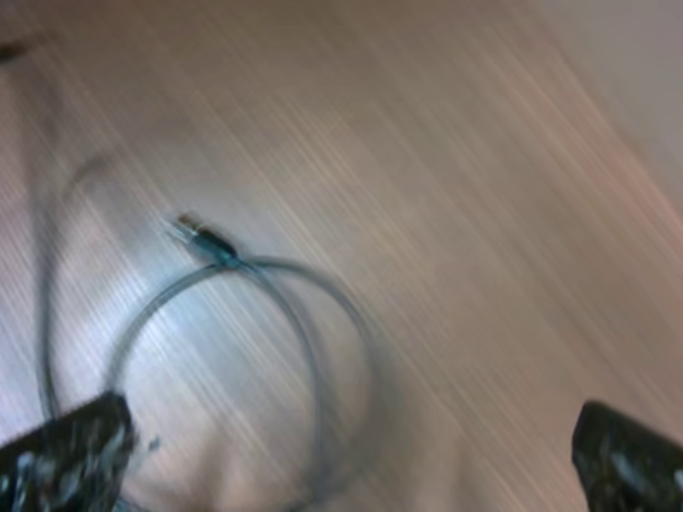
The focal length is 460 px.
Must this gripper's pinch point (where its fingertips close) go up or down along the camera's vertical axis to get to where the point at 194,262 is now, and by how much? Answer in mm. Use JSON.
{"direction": "up", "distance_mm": 31}

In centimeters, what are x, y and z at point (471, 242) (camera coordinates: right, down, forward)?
(6.6, -0.7, 23.3)

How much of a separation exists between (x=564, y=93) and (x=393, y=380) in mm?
200

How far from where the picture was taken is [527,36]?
27.7 centimetres

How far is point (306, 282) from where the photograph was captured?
0.21m

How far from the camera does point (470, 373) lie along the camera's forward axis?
0.704ft

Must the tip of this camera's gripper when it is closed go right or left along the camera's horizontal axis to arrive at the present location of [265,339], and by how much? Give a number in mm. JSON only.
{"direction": "left", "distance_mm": 36}

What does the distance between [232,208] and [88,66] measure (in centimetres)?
9.6

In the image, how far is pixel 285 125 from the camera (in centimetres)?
23.0

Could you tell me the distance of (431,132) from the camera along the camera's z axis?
24.5cm

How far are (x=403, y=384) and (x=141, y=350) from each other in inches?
4.43

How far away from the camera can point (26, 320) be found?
186 mm

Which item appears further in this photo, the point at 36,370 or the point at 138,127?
the point at 138,127

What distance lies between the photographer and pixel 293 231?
0.22 metres

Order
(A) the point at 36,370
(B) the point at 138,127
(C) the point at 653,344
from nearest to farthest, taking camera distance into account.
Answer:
1. (A) the point at 36,370
2. (B) the point at 138,127
3. (C) the point at 653,344

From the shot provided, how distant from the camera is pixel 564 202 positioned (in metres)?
0.25

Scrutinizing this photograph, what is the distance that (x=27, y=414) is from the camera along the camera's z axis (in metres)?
0.18

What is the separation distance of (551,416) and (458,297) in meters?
0.07

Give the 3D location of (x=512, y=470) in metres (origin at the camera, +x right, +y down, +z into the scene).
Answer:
(0.078, 0.098, 0.206)

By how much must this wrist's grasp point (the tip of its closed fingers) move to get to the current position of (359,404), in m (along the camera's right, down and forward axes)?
(0.005, 0.031, 0.106)

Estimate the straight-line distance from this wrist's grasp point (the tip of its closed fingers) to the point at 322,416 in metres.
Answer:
0.11

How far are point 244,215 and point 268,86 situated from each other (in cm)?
7.1

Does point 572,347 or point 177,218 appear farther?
point 572,347

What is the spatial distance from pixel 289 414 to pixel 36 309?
110mm

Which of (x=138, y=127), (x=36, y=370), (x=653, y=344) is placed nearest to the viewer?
(x=36, y=370)

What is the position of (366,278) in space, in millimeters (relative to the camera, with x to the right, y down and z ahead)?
(12, 10, 217)
